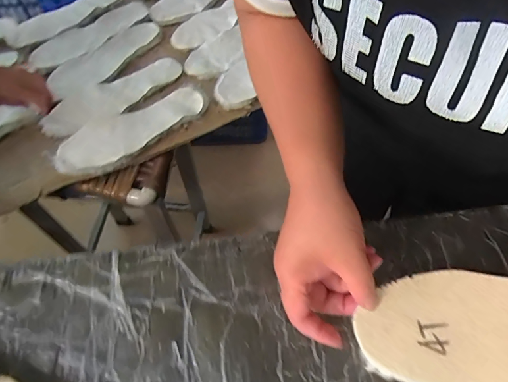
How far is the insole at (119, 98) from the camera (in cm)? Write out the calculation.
Endpoints: (41, 127), (181, 66)
Real size ≈ 28.4 cm
Apparent size = √((181 − 41)² + (127 − 66)²) = 153 px
Focal length ≈ 370 px
Depth = focal length × real size ÷ apparent size = 370 × 28.4 ÷ 153 = 68.7 cm
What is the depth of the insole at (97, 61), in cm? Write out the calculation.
Endpoints: (50, 89), (160, 29)
Real size ≈ 25.2 cm
Apparent size = √((160 − 50)² + (89 − 29)²) = 125 px
Depth = focal length × real size ÷ apparent size = 370 × 25.2 ÷ 125 = 74.6 cm
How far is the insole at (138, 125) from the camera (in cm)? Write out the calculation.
Endpoints: (54, 161), (204, 104)
Real size ≈ 27.5 cm
Apparent size = √((204 − 54)² + (161 − 104)²) = 160 px
Depth = focal length × real size ÷ apparent size = 370 × 27.5 ÷ 160 = 63.6 cm
